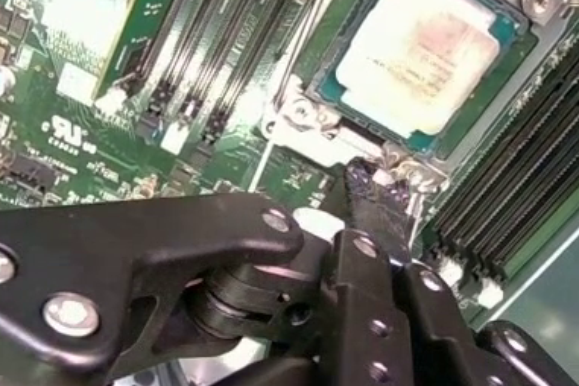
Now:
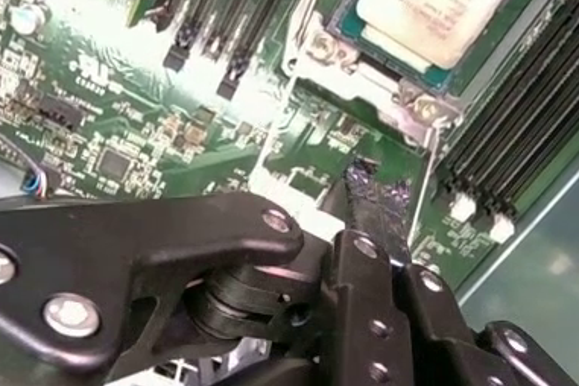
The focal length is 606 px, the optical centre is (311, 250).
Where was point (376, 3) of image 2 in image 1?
[356, 69]
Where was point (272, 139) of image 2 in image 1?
hidden
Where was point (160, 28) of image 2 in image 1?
[131, 93]
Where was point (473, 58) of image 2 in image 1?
[459, 123]
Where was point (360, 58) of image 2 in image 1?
[341, 122]
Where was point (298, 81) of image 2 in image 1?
[276, 146]
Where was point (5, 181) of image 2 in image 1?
out of view
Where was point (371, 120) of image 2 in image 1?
hidden
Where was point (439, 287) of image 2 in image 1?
on the gripper
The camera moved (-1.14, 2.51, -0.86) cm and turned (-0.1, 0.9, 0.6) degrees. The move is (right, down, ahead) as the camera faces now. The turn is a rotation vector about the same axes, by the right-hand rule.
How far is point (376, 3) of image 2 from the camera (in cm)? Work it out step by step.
Same point in image 1: (356, 69)
Lens distortion: small
Corrected for the turn = (356, 69) rotated by (0.1, -0.9, -0.6) degrees = (345, 68)
Disparity in y = 68 - 3 = 65 px
Pixels from centre = 68 - 250 = -182 px
Depth = (focal length · move down - pixels from centre · move ahead) / disparity = (606 · 2.51 - (-182) · (-0.86)) / 65 = (1521.06 - 156.52) / 65 = 1364.54 / 65 = 21.0 cm
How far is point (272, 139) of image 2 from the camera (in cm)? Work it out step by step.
Same point in image 1: hidden, so can't triangulate
Depth ≈ 24.1 cm
